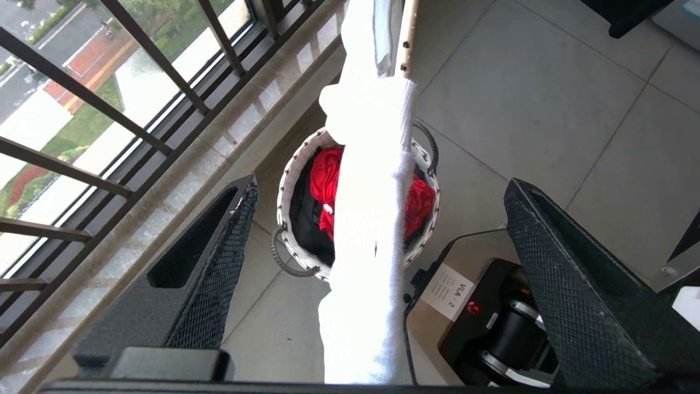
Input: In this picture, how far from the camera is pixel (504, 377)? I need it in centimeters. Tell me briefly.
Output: The depth is 82.3 cm.
